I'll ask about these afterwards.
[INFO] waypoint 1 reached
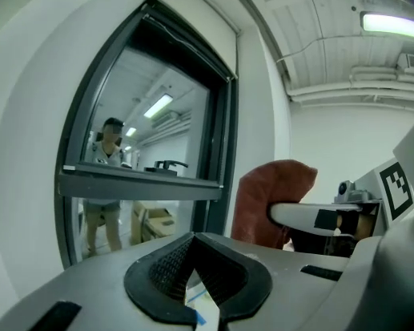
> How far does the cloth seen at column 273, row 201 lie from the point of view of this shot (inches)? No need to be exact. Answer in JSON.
{"estimate_in": 5}
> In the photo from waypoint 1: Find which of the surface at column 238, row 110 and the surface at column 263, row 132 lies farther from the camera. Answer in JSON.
{"estimate": "surface at column 238, row 110"}
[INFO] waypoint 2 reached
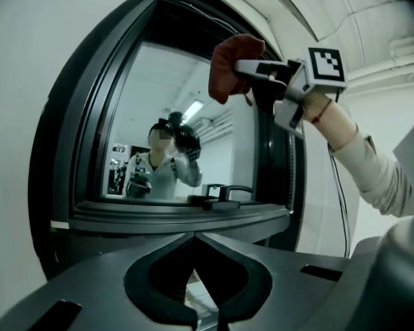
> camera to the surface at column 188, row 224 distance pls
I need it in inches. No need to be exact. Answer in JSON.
{"estimate_in": 8}
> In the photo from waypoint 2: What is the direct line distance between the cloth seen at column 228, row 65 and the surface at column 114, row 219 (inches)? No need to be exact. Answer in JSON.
{"estimate_in": 13}
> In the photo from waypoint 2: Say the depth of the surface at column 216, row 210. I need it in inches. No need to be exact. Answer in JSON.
{"estimate_in": 11}
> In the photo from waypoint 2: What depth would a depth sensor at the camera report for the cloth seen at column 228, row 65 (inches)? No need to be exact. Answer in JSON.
{"estimate_in": 7}
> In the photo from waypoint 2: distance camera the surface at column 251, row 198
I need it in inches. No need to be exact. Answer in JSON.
{"estimate_in": 24}
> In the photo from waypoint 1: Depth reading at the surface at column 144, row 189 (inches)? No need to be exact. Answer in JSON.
{"estimate_in": 15}
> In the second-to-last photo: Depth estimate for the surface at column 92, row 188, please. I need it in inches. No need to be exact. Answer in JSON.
{"estimate_in": 10}
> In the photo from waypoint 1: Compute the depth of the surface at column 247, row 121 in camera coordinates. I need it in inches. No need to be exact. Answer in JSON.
{"estimate_in": 28}
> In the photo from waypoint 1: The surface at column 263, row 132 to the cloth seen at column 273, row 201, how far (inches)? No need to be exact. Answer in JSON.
{"estimate_in": 24}
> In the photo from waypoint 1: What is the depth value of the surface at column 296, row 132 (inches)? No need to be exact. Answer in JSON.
{"estimate_in": 69}
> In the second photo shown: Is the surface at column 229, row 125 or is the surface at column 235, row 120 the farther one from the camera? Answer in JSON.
{"estimate": "surface at column 229, row 125"}
